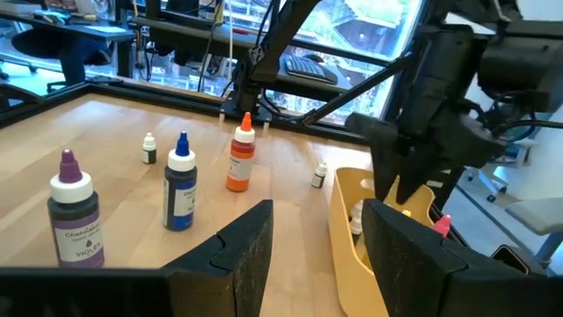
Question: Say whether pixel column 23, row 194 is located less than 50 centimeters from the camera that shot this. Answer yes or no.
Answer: yes

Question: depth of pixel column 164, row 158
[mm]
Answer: 479

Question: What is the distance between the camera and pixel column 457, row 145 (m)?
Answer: 0.296

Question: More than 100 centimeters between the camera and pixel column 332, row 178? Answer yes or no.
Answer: no

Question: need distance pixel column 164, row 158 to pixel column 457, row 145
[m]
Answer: 0.425

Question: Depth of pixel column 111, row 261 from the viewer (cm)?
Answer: 28.1

